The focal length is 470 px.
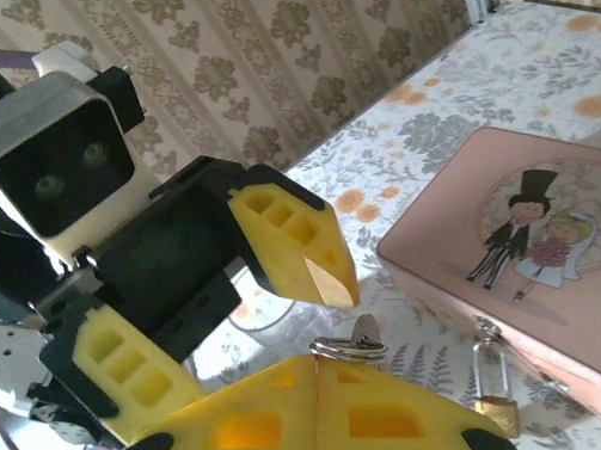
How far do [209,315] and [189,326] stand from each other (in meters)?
0.011

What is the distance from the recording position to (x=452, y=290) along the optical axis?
1.184 feet

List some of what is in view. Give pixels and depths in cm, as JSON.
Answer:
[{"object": "padlock", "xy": [500, 407], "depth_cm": 35.0}, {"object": "pink box", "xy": [594, 308], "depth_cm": 30.2}]

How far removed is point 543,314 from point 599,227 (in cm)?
8.2

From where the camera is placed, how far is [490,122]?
57.9cm

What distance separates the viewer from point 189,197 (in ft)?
0.641

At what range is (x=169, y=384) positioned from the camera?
14.5 cm

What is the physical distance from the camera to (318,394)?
7.5cm

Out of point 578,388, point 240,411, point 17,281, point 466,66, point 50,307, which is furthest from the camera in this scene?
point 466,66

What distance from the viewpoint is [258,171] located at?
19.6 centimetres

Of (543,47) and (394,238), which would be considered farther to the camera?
(543,47)

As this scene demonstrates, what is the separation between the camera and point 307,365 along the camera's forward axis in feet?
0.277

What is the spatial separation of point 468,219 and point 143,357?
0.316m

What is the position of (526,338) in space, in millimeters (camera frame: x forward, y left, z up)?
(315, -153, -77)

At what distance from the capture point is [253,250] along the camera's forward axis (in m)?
0.201

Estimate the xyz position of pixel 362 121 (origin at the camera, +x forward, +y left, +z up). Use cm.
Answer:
(71.3, -9.6, 16.1)

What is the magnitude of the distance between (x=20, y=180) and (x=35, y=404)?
0.341m

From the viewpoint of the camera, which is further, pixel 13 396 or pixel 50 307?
pixel 13 396
